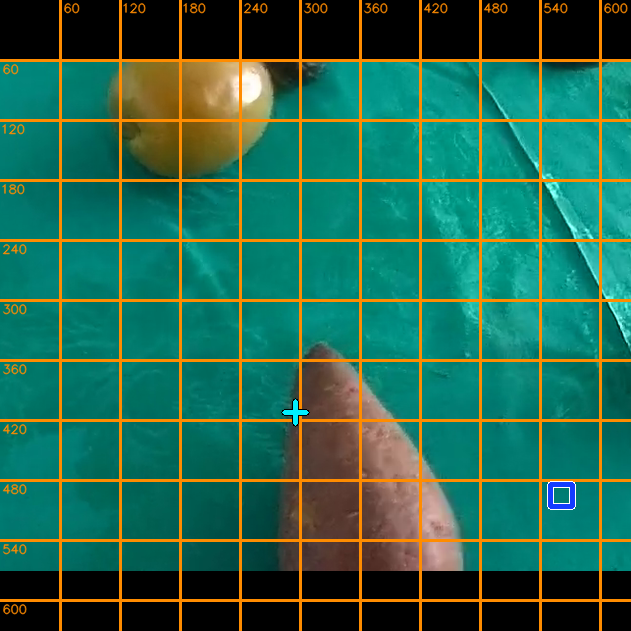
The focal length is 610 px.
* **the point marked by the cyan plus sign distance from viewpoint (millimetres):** 134
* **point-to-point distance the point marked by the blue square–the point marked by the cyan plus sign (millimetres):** 82
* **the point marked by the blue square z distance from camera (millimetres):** 156
